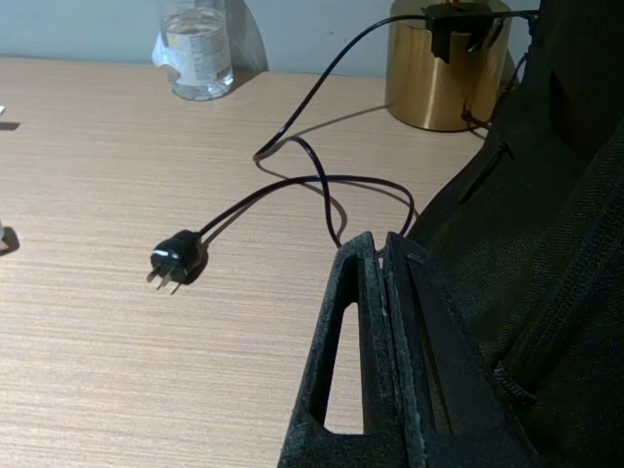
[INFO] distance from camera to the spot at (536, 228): 10 inches
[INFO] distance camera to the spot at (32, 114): 24 inches
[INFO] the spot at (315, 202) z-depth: 20 inches
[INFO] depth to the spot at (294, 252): 18 inches
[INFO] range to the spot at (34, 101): 25 inches
